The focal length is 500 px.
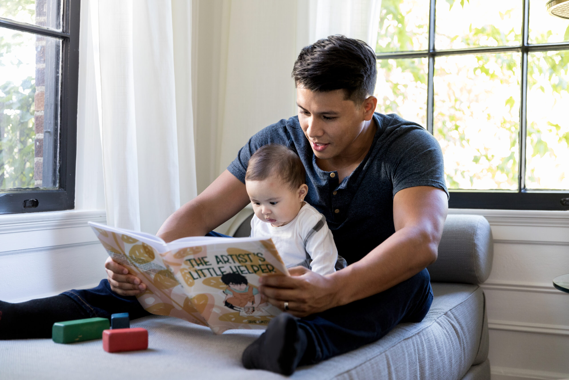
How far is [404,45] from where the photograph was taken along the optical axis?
221 cm

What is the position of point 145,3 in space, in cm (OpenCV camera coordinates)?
(-48, -65, 173)

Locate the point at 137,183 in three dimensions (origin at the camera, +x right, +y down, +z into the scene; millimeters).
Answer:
(-500, -23, 1690)

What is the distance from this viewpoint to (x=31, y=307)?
113cm

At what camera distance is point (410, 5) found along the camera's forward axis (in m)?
2.19

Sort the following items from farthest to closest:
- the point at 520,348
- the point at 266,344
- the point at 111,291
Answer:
the point at 520,348
the point at 111,291
the point at 266,344

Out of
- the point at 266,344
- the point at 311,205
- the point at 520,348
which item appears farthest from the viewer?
the point at 520,348

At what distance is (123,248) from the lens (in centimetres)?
108

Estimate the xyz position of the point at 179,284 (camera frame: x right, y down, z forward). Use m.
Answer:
(-0.22, 0.20, 1.03)

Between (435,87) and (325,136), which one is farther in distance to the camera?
(435,87)

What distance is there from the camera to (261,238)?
89 cm

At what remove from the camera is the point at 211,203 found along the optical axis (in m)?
1.61

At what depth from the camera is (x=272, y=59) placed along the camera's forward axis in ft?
7.03

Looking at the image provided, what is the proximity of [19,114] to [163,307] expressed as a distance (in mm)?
893

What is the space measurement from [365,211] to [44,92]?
115 cm

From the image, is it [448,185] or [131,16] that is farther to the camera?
[448,185]

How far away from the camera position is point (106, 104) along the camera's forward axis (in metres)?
1.63

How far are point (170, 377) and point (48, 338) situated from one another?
424mm

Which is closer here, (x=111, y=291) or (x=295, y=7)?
(x=111, y=291)

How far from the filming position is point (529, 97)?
204cm

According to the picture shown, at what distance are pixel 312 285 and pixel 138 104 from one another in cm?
108

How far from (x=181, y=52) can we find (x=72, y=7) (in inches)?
17.2

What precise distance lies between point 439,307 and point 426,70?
116 centimetres
